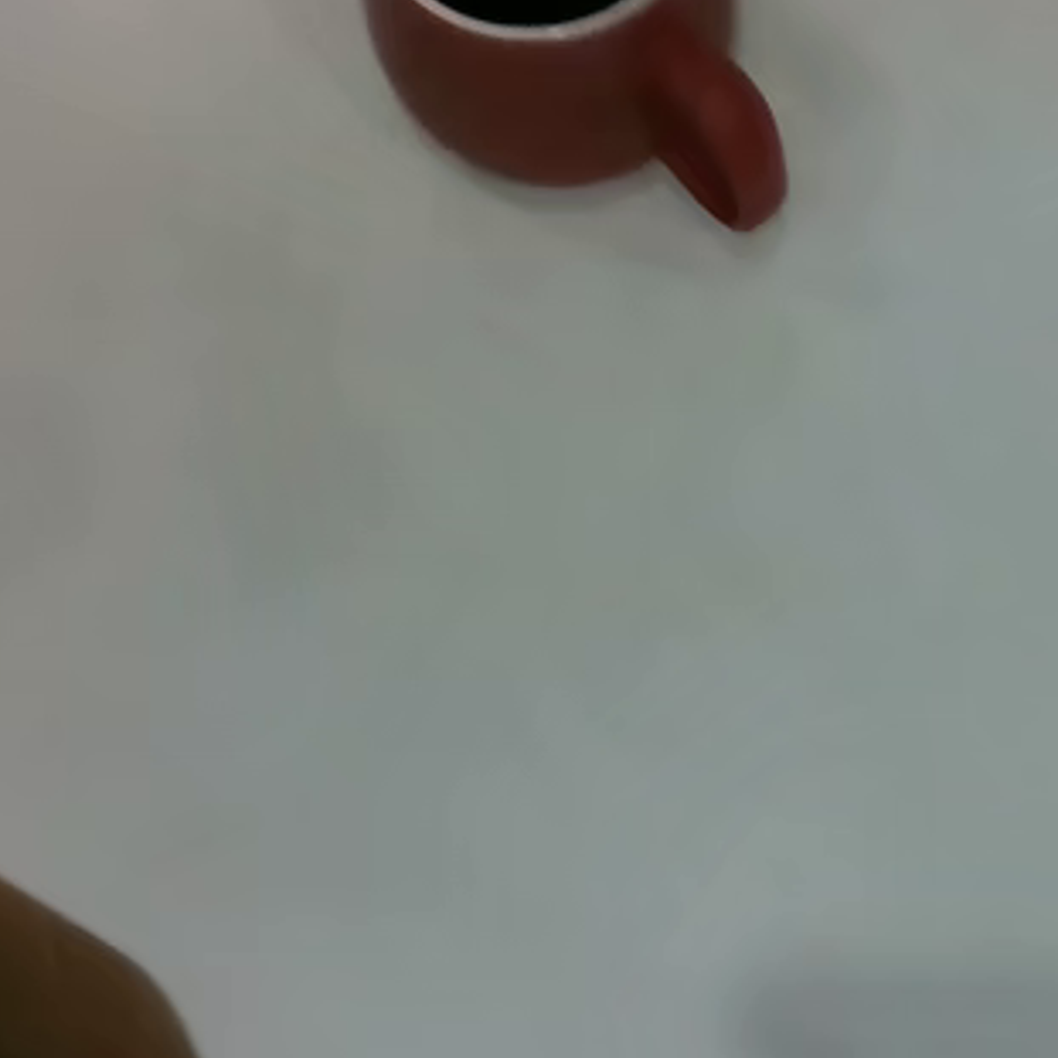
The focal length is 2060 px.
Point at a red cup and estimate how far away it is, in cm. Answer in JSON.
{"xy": [556, 93], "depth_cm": 49.4}
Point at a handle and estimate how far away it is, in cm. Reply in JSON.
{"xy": [716, 134], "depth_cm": 49.8}
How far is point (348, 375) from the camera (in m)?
0.551
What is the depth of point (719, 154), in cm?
50.2
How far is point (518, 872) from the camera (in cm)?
54.1
